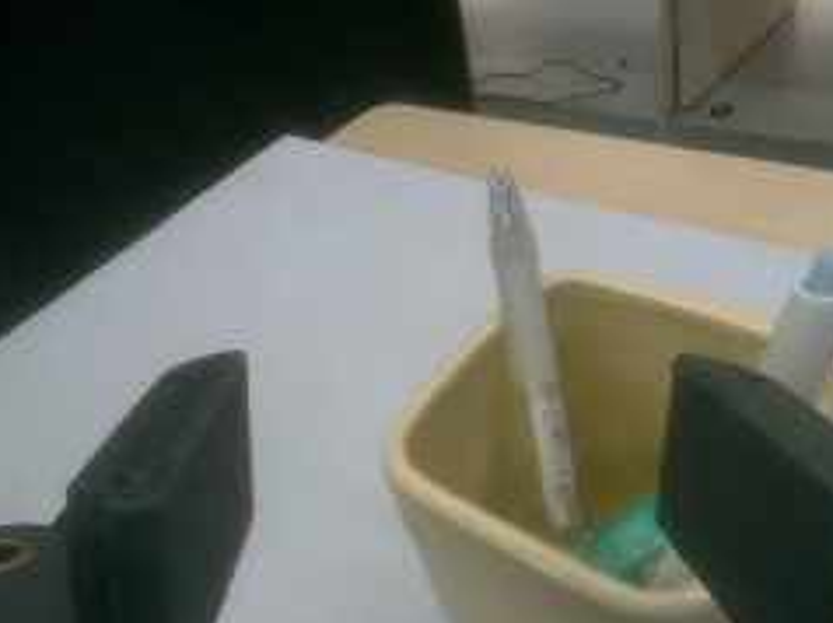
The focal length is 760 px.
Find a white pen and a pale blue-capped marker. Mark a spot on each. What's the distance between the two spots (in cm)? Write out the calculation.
White pen: pixel (533, 390), depth ≈ 19.0 cm
Pale blue-capped marker: pixel (817, 316), depth ≈ 13.8 cm
Difference across the image ≈ 4.5 cm
Depth difference = 19.0 - 13.8 = 5.2 cm
Distance = sqrt(difference across the image^2 + depth difference^2) = sqrt(4.5^2 + 5.2^2) = 6.9 cm
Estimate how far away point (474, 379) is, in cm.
19.4
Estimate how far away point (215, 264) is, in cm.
47.0
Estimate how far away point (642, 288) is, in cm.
19.2
